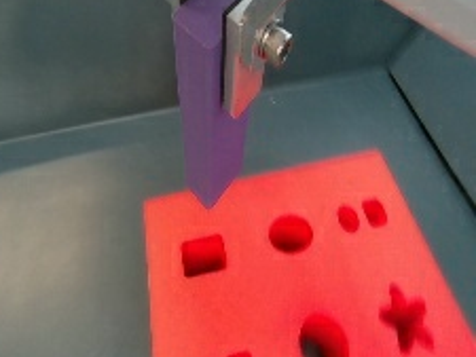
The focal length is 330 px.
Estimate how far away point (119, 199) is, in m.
0.353
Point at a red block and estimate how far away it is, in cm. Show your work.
Pixel: (316, 286)
Opposite edges: (149, 282), (445, 282)
Span in the image = 445 - 149 = 296 px
True span: about 23.1 cm
Distance = focal length * true span / span in the image = 330 * 23.1 / 296 = 25.8 cm
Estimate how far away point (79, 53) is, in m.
0.365
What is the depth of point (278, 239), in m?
0.300
